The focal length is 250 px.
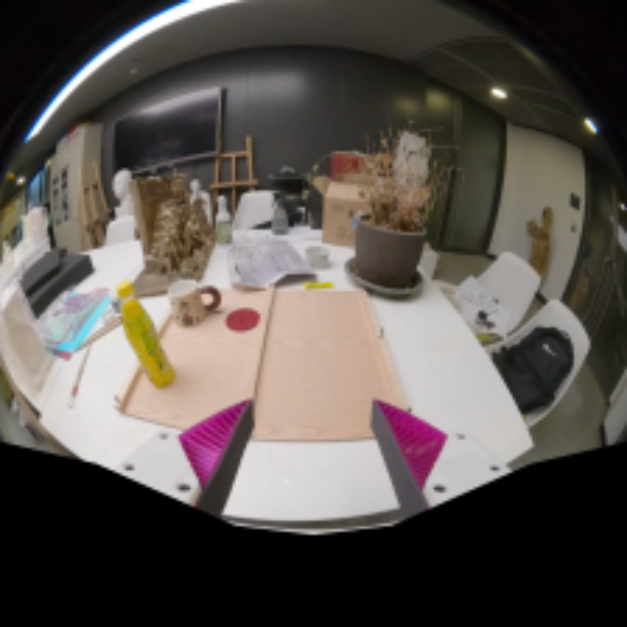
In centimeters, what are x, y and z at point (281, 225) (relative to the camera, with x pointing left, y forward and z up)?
(15.5, 111.2, 41.6)

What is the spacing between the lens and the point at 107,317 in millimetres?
568

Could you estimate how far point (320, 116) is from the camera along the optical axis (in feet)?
6.346

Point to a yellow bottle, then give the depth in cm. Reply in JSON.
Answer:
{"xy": [144, 337], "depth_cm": 34.4}

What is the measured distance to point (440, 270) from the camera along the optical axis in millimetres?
2708

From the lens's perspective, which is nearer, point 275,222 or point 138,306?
point 138,306

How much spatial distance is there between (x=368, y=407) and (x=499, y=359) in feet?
3.112

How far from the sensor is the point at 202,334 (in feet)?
1.816

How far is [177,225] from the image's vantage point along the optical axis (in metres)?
0.761

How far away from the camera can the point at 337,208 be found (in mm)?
961

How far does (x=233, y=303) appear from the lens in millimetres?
661

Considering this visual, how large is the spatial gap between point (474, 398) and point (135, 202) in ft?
3.692

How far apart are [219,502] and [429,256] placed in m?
2.553

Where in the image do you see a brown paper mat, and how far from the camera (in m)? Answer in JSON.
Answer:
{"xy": [314, 365], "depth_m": 0.497}

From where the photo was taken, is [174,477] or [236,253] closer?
[174,477]

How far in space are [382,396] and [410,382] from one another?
7.7 centimetres

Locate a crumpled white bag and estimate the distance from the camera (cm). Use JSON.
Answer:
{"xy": [272, 261], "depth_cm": 85.8}

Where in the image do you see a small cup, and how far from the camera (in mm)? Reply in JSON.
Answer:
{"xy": [191, 298], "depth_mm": 539}

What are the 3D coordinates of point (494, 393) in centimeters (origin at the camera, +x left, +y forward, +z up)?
(-41.6, 42.5, -18.6)

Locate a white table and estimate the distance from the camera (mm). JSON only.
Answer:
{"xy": [449, 351], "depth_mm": 542}

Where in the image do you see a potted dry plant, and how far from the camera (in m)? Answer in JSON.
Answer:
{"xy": [393, 236], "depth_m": 0.627}

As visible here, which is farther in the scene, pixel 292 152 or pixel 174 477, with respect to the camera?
pixel 292 152

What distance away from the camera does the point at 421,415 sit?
0.399 m
